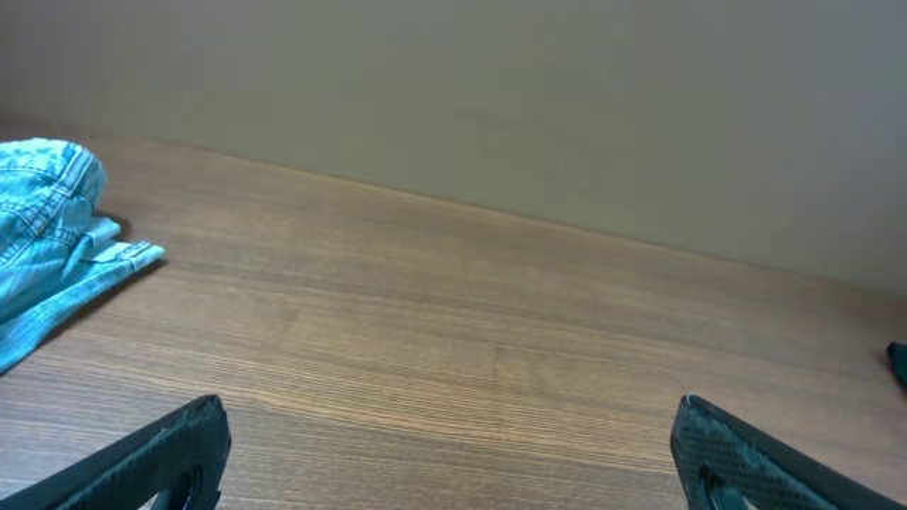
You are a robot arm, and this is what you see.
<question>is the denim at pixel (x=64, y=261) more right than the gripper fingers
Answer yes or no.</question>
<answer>No.</answer>
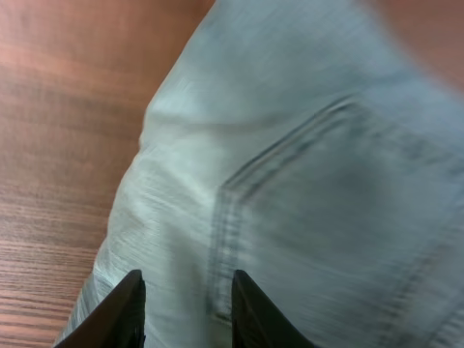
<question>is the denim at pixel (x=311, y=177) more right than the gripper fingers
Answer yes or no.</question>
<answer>Yes.</answer>
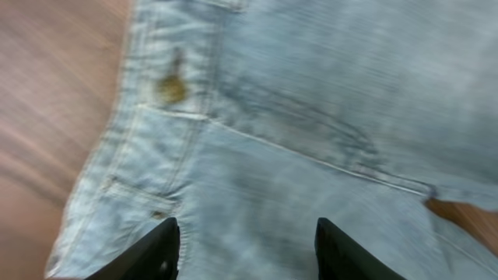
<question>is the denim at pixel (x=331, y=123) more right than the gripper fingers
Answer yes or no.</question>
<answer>Yes.</answer>
